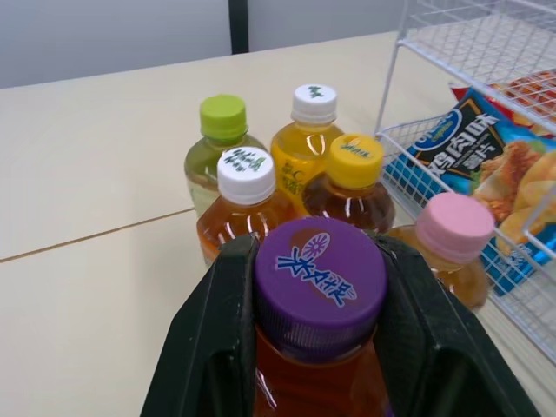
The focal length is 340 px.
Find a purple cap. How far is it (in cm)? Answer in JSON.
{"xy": [321, 282], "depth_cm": 7.5}
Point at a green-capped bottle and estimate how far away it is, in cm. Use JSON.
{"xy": [222, 112], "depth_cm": 21.5}
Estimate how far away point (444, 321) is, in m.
0.061
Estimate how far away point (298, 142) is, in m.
0.239
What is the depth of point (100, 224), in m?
0.354
